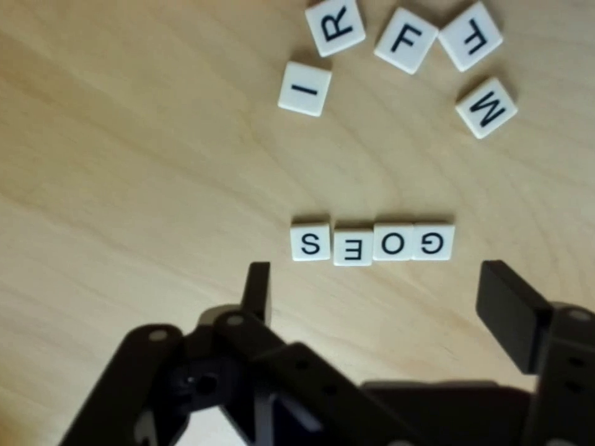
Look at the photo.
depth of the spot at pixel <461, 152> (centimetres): 20.0
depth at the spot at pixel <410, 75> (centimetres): 18.7
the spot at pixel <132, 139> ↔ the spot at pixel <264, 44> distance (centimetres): 7.1
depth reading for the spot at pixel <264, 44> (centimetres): 18.4
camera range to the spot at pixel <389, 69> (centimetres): 18.6
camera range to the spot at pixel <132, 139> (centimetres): 20.1
